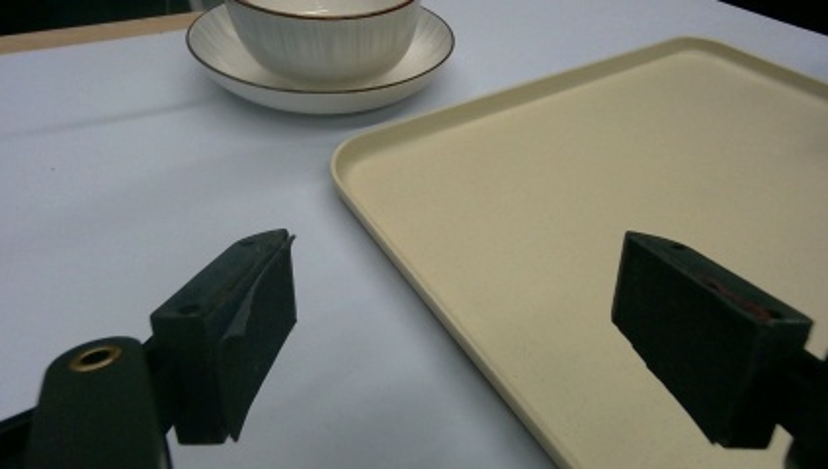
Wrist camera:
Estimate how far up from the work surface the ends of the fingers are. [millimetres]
68 millimeters.
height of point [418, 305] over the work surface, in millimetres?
0 millimeters.
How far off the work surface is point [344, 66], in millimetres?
44 millimeters.
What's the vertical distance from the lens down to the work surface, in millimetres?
155 millimeters.
